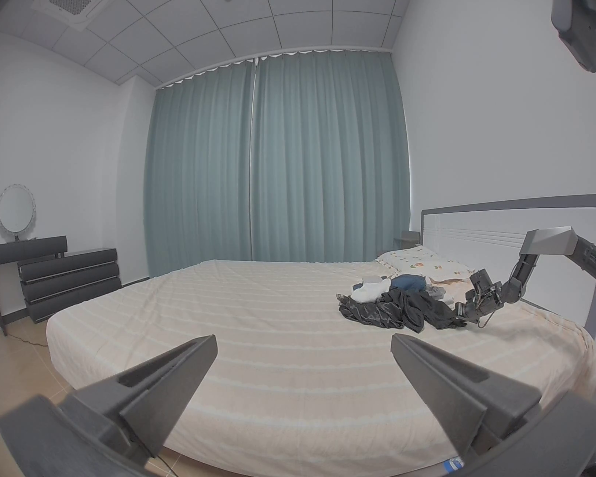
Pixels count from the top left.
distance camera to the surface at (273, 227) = 2.01 m
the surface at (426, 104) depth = 1.23 m
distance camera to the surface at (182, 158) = 2.08 m
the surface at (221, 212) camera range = 2.07 m
